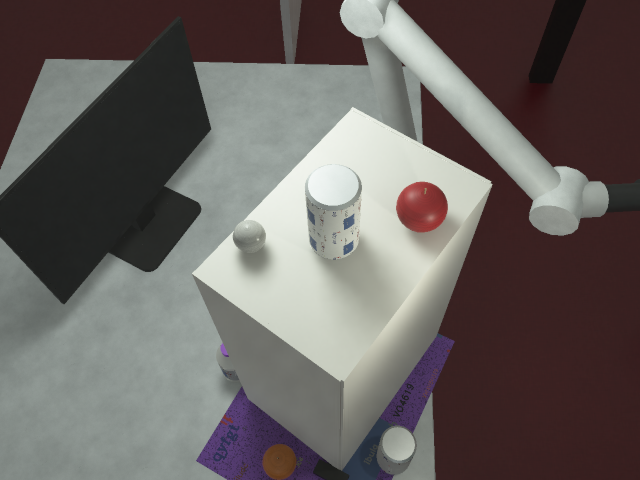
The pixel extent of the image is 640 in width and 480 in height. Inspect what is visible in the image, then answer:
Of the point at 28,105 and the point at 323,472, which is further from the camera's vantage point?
the point at 28,105

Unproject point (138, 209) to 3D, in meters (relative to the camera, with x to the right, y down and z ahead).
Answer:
(-0.419, -0.070, 1.393)

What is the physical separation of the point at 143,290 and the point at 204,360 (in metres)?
0.232

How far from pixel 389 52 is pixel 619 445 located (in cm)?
168.6

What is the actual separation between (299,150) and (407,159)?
2.505 feet

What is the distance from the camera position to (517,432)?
2.088 meters

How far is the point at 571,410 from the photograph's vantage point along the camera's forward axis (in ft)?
6.961

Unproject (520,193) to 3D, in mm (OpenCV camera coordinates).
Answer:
(865, -201, 2601)

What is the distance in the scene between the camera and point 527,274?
240.0 cm

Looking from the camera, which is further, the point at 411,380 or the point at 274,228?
the point at 411,380

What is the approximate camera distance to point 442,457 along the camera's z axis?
6.733ft

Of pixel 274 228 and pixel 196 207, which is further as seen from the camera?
pixel 196 207

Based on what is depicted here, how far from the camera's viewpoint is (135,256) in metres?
1.429

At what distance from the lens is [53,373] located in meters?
1.297

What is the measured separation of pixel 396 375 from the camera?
42.95 inches

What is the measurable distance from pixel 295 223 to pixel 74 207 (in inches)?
23.31

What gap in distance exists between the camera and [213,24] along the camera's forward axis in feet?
10.539
